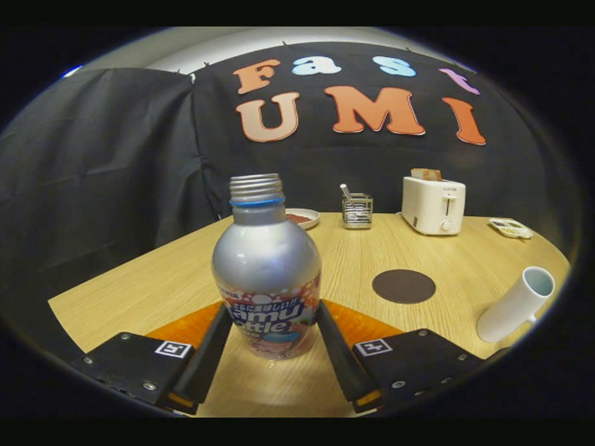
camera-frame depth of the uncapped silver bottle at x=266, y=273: 10 centimeters
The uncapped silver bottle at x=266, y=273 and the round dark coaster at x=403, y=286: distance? 27 centimeters
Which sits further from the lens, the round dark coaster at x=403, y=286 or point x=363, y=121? point x=363, y=121
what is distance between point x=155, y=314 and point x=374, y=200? 84 centimeters
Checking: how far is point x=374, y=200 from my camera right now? 83 centimeters
